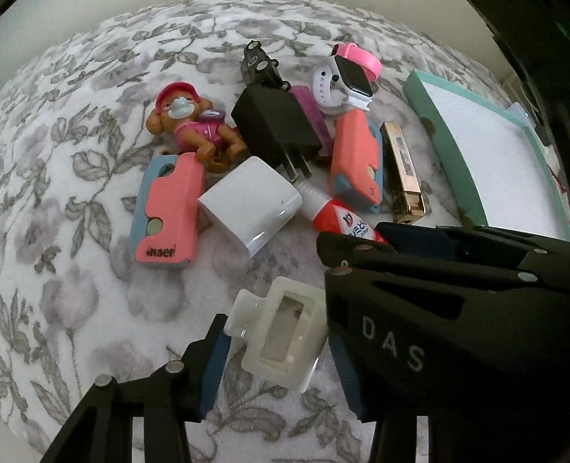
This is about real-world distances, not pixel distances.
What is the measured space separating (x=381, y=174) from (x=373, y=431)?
175mm

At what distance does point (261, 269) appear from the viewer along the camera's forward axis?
0.471 ft

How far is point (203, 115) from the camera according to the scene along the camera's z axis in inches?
5.74

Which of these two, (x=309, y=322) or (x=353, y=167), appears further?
(x=353, y=167)

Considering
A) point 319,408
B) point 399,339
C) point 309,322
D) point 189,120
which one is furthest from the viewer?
point 189,120

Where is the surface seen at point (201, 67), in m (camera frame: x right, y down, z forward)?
(-0.081, -0.169, 0.200)

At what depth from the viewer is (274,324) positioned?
0.10 meters

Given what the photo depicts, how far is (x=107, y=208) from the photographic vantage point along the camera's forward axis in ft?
0.47

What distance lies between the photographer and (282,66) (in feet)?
0.69

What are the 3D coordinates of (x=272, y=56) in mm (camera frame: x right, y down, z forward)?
(-11, -187, 213)

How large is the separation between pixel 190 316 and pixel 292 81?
0.697 ft

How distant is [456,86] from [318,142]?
0.767ft

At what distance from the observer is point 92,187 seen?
0.15 metres

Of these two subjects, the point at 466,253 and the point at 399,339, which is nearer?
the point at 399,339

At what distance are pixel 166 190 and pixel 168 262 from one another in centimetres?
4.3

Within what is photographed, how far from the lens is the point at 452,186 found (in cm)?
18.0

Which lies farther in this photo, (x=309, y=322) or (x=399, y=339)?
(x=309, y=322)

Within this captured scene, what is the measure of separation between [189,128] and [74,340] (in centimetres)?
16.4

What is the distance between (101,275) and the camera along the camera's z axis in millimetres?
129

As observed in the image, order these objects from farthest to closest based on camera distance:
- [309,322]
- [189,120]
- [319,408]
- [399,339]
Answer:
[189,120], [319,408], [309,322], [399,339]

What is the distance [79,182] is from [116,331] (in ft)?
0.41

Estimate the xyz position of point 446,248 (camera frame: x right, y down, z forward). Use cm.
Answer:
(8.4, 0.7, 10.8)

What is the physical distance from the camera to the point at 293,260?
148mm
